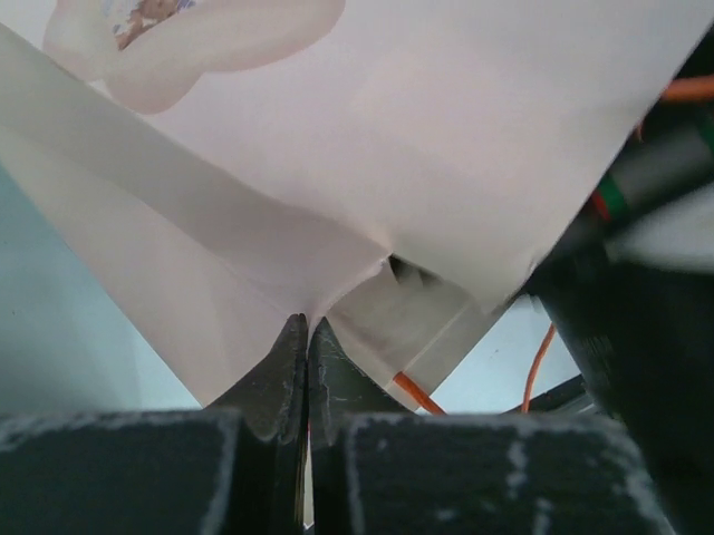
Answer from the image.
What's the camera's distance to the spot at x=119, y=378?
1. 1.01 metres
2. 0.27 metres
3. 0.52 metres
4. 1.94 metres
2

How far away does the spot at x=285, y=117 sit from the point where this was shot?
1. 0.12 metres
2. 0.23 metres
1

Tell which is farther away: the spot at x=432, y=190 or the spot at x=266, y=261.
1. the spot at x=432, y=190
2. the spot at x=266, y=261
2

